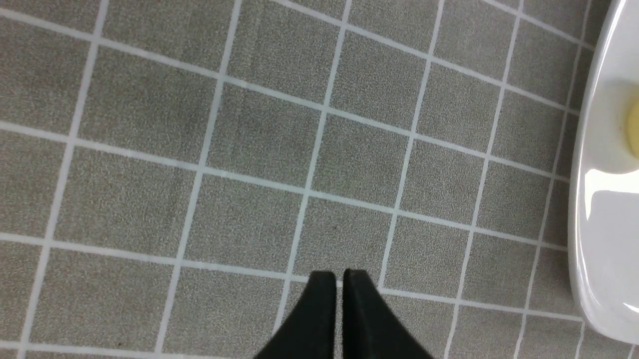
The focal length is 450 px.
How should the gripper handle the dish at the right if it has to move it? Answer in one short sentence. Hold it gently by the rim and keep it level so nothing slides off.
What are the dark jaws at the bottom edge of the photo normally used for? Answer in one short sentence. They are used for grasping and holding objects.
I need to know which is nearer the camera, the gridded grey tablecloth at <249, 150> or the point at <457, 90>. The gridded grey tablecloth at <249, 150>, by the look of it.
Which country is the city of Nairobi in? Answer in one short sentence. Nairobi is in Kenya.
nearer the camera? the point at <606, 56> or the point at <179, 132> That would be the point at <179, 132>.
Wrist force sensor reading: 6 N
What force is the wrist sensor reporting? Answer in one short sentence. The wrist sensor is reporting 6 N.
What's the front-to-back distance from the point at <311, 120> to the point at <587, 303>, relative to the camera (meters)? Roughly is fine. Roughly 0.04 m farther from the camera.
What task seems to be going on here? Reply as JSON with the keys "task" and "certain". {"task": "possibly picking up or placing something near the dish", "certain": false}
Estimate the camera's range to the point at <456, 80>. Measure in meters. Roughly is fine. 0.24 m, roughly.
